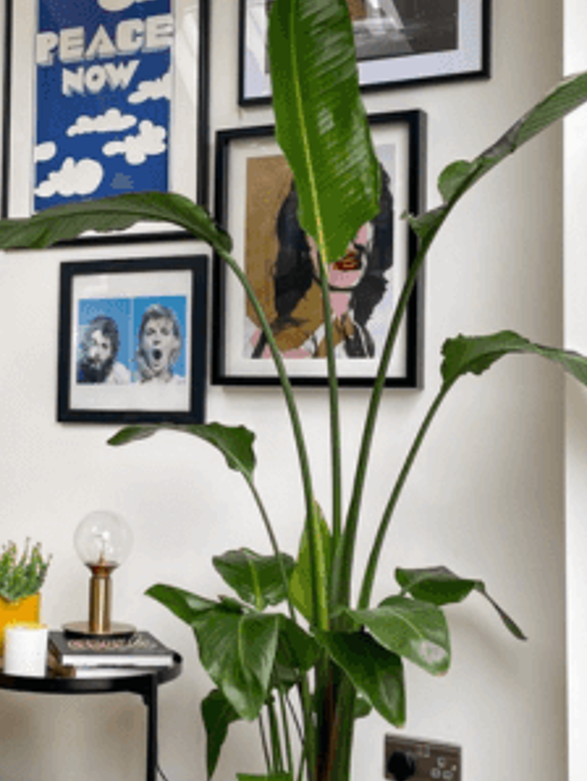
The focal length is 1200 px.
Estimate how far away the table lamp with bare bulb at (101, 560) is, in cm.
245.7
